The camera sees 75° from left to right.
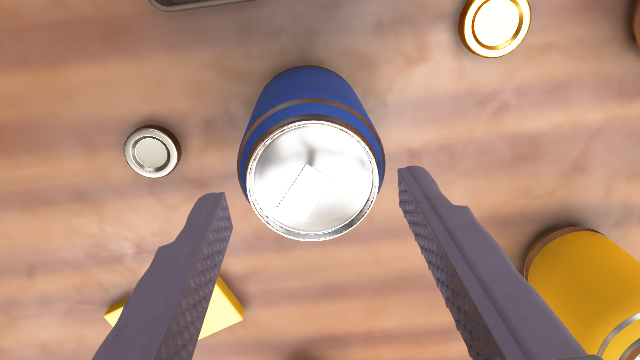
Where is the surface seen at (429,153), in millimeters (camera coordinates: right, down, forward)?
(75, -18, 286)

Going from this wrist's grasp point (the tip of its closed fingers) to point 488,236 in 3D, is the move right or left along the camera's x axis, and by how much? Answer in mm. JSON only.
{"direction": "right", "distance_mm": 48}

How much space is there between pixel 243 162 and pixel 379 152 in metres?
0.058

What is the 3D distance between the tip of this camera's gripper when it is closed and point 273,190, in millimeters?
18

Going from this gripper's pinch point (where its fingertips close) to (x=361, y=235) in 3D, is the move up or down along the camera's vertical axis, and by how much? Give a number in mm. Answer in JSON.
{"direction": "down", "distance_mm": 34}

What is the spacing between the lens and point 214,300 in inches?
12.26

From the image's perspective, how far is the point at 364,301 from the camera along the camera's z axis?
0.334 meters

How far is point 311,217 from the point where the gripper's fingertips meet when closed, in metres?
0.016

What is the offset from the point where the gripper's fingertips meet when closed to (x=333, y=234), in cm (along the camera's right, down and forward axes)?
(0.9, 1.6, 1.4)

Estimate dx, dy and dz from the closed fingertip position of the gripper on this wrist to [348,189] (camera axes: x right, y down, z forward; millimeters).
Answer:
(15, -3, 8)

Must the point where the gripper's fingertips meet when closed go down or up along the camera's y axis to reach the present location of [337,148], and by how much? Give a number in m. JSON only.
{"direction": "up", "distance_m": 0.020}

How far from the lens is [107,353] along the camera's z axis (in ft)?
0.293

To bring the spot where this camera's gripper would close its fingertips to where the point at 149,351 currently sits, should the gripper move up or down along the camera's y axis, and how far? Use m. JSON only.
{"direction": "down", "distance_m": 0.029}

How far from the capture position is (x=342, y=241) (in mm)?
311

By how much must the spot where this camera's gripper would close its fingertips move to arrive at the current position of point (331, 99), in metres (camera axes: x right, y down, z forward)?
(0.007, -0.041, 0.005)

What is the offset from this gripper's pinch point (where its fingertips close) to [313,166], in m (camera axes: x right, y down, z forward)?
(0.000, -0.013, 0.003)

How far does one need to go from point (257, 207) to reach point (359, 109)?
0.201 ft

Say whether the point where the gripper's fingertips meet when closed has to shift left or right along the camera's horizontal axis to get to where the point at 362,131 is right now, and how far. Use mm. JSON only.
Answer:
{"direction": "right", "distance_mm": 20}

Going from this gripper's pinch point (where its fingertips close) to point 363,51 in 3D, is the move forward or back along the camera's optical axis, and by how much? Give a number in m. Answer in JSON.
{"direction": "forward", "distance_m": 0.089}

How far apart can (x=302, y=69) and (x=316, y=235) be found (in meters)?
0.099
